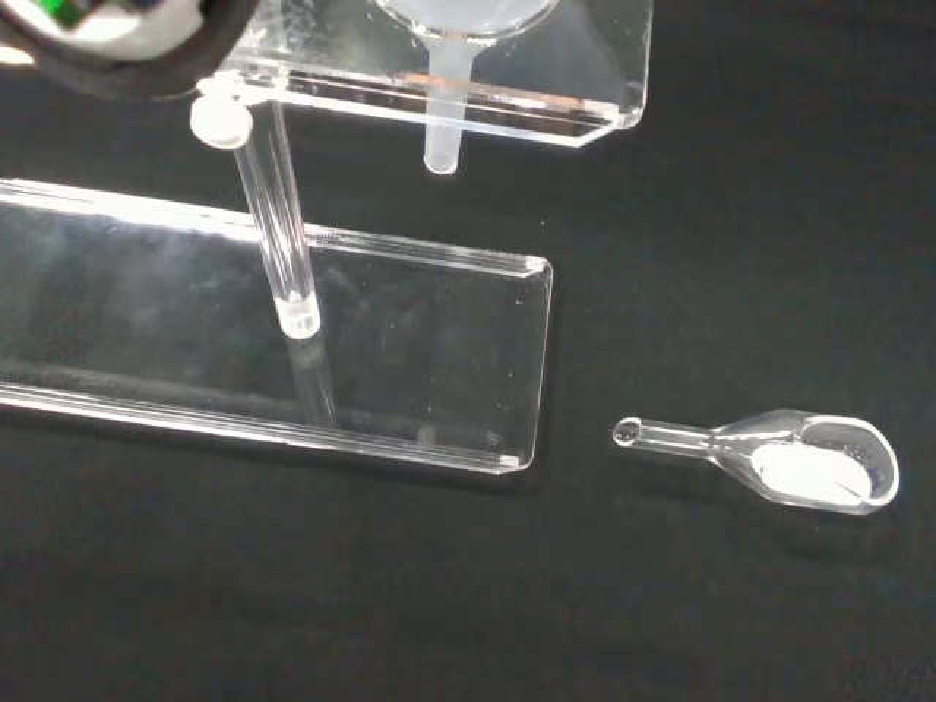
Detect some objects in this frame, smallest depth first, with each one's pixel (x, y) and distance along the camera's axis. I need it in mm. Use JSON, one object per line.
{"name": "glass weighing funnel", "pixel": [789, 457], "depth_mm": 342}
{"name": "clear acrylic rack", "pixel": [120, 309], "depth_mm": 360}

